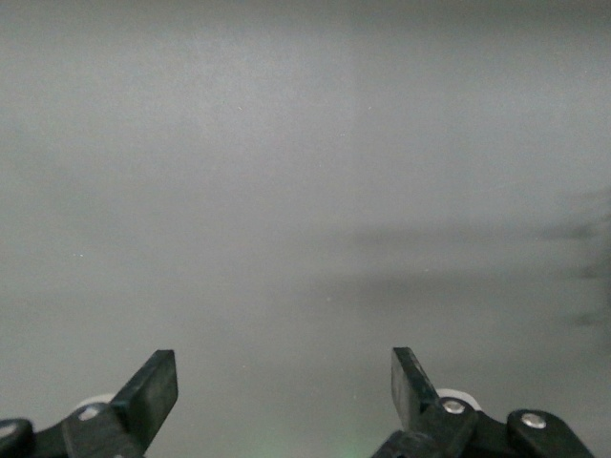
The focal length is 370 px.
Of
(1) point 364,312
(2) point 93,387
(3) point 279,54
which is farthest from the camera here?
(2) point 93,387

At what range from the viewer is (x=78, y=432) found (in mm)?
97

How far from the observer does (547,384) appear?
0.61 m

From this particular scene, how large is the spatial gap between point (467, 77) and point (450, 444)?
1.732 feet

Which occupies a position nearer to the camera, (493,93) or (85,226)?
(493,93)

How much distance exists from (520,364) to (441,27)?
1.752 ft

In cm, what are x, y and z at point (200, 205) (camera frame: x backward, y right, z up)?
(-55.1, -16.0, 4.1)

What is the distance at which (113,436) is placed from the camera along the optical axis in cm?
9.1

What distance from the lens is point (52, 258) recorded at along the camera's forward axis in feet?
1.88

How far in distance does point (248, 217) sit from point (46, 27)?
373 mm

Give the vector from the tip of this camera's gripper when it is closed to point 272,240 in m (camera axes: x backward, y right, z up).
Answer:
(-0.397, -0.044, 0.050)

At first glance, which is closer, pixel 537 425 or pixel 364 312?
pixel 537 425

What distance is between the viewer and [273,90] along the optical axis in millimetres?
513

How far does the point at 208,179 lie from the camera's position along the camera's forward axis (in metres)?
0.54

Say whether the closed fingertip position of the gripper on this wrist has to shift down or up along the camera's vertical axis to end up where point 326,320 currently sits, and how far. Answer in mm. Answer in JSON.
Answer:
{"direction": "down", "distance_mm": 76}

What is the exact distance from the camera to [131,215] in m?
0.56

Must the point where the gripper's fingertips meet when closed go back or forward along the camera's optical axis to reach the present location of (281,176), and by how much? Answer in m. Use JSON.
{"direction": "forward", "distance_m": 0.375}

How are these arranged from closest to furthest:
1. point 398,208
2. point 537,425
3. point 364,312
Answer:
point 537,425
point 398,208
point 364,312

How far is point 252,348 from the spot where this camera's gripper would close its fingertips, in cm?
46.4

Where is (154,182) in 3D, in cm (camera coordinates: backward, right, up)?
(-54.4, -22.7, 7.4)

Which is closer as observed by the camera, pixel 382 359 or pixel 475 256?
pixel 475 256

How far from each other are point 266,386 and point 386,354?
206 millimetres

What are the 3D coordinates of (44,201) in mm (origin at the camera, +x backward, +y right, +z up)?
(-552, -398, 47)

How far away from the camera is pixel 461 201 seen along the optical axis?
0.55 meters

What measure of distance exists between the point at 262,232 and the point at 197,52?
26.5 centimetres

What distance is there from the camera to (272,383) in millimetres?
618

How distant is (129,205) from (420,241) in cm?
44.1
